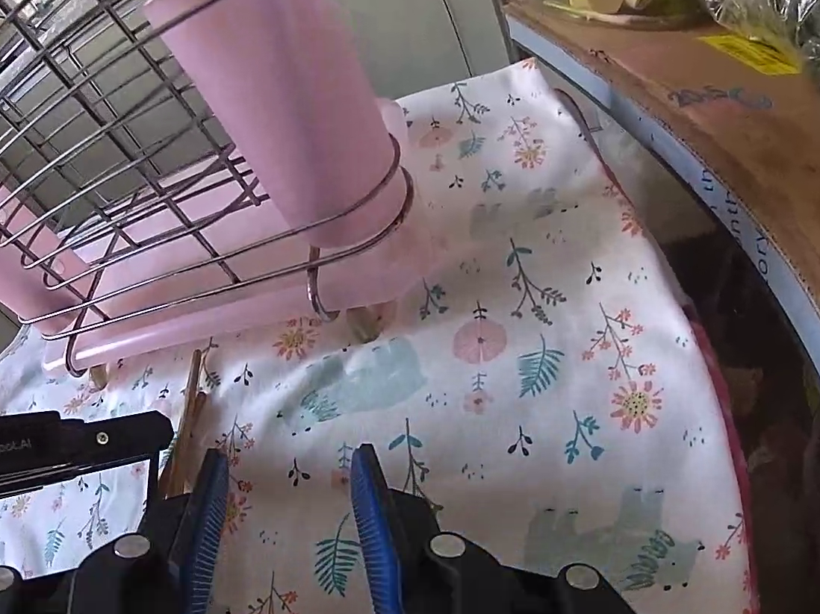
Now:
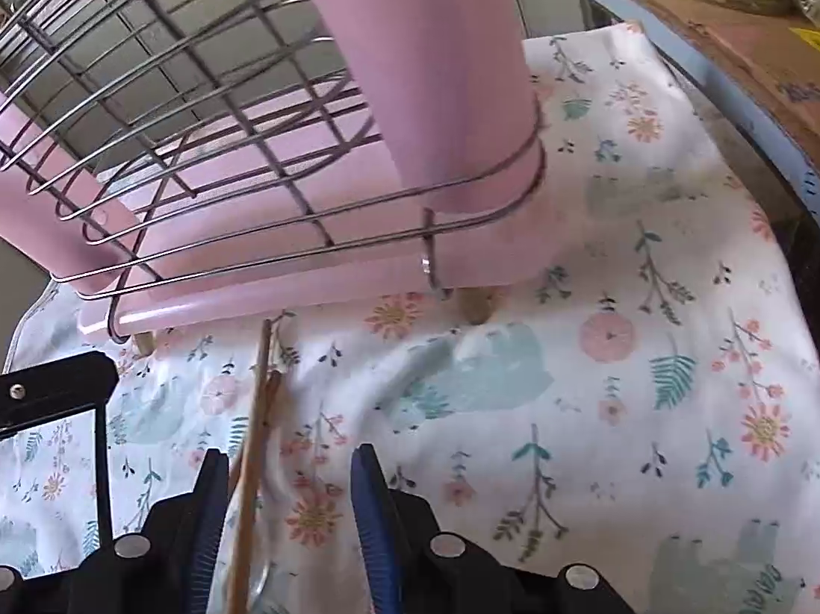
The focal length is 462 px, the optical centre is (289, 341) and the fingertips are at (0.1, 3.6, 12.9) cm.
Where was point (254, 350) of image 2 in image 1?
[184, 377]
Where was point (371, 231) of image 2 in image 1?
[267, 268]
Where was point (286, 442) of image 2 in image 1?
[208, 450]
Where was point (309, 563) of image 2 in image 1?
[226, 549]
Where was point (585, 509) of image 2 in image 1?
[457, 488]
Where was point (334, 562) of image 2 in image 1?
[245, 546]
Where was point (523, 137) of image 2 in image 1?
[378, 179]
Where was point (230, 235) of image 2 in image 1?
[160, 277]
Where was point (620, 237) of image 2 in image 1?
[493, 254]
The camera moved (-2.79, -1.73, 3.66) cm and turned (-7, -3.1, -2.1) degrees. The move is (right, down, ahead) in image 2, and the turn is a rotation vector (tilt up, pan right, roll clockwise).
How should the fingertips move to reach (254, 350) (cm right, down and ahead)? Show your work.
Same point in image 1: (184, 377)
Lens distortion: small
Corrected for the turn = (184, 377) rotated by (7, 3.1, 2.1) degrees = (210, 317)
Disparity in x = 210 − 254 = -44 px
Pixels from centre = 210 − 289 = -79 px
Depth = (focal length × move right − pixels from centre × move ahead) ÷ disparity = (462 × (-2.79) − (-79) × 3.66) ÷ (-44) = (-1288.98 − (-289.14)) ÷ (-44) = -999.84 ÷ (-44) = 22.7 cm
Right of the camera = (x − centre x) × depth ÷ focal length = (254 − 289) × 22.7 ÷ 462 = -1.7 cm
Down from the camera = (y − centre y) × depth ÷ focal length = (350 − 341) × 22.7 ÷ 462 = 0.4 cm
From the fingertips = (right, down, depth) − fingertips = (-1.7, 0.4, 22.7) − (0.1, 3.6, 12.9) = (-1.8, -3.2, 9.8) cm
Would closing now pinch that exact spot? no
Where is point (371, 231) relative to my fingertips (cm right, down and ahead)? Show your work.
Same point in image 1: (267, 268)
Lens distortion: small
Corrected for the turn = (267, 268) rotated by (7, 3.1, 2.1) degrees = (296, 208)
Disparity in x = 296 − 371 = -75 px
Pixels from centre = 296 − 289 = 7 px
Depth = (focal length × move right − pixels from centre × move ahead) ÷ disparity = (462 × (-2.79) − 7 × 3.66) ÷ (-75) = (-1288.98 − 25.62) ÷ (-75) = -1314.6 ÷ (-75) = 17.5 cm
Right of the camera = (x − centre x) × depth ÷ focal length = (371 − 289) × 17.5 ÷ 462 = 3.1 cm
Down from the camera = (y − centre y) × depth ÷ focal length = (231 − 341) × 17.5 ÷ 462 = -4.2 cm
From the fingertips = (right, down, depth) − fingertips = (3.1, -4.2, 17.5) − (0.1, 3.6, 12.9) = (3.0, -7.8, 4.6) cm
Would closing now pinch that exact spot? no
